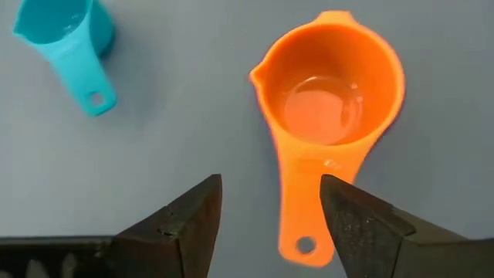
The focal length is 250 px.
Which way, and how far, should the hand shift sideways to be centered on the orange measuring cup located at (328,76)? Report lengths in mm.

Right: 46 mm

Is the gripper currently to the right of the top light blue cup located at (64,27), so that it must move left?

Yes

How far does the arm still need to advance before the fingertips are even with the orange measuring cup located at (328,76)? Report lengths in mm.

88 mm

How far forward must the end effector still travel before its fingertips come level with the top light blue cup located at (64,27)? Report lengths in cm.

16.9 cm

